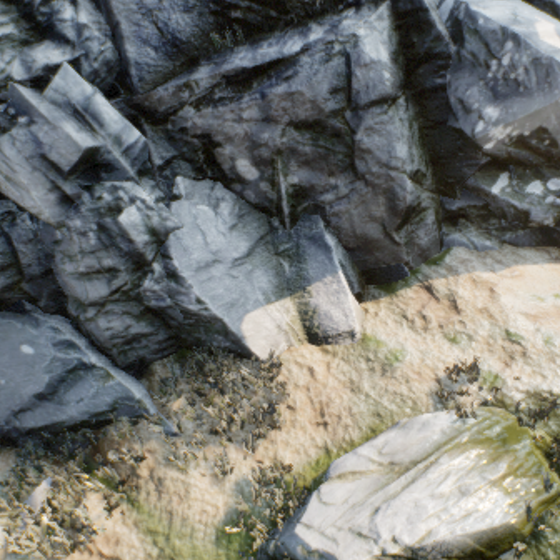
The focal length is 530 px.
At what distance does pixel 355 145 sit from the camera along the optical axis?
8.87 m

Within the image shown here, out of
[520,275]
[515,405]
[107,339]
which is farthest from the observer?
[520,275]

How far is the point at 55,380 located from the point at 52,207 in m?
2.82

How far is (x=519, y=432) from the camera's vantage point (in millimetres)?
7617

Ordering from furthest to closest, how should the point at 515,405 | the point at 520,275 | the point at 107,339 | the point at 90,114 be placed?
the point at 520,275 > the point at 107,339 > the point at 90,114 > the point at 515,405

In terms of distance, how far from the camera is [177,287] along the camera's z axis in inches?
356

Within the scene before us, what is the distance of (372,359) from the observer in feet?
29.7

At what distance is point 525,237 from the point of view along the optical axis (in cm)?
1075

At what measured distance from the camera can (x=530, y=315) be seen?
30.6 feet

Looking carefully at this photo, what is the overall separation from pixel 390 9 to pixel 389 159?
249 cm

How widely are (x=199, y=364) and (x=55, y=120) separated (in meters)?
4.29

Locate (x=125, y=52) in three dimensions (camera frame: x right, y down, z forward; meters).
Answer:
(-2.34, -3.58, 8.79)

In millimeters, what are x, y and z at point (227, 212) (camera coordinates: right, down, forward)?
(-846, -1183, 9515)

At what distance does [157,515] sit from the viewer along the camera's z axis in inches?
320

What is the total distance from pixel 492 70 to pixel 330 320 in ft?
17.4

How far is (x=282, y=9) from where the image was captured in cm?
899

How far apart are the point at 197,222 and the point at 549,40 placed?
276 inches

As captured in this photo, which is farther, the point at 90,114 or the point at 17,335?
the point at 17,335

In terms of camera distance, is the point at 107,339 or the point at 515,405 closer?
the point at 515,405

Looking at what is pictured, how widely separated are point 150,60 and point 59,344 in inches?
188

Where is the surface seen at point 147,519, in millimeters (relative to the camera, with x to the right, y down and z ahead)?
(-1867, 3492, 8139)

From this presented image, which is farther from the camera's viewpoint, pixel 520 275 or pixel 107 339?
pixel 520 275

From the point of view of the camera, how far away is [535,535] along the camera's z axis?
661cm
